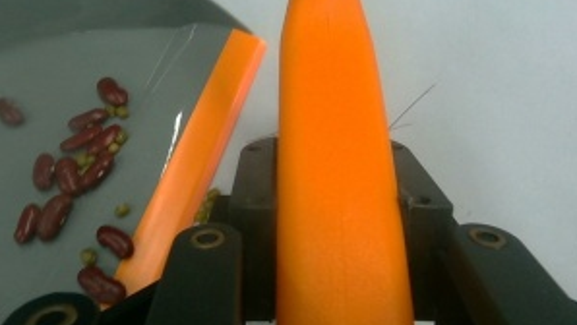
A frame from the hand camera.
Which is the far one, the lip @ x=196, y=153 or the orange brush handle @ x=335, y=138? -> lip
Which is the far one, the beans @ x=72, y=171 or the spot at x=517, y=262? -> beans @ x=72, y=171
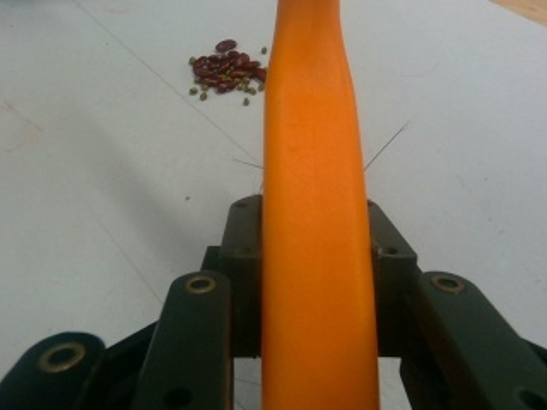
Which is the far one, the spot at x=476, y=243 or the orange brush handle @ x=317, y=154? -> spot at x=476, y=243
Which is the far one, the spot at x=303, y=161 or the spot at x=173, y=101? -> spot at x=173, y=101
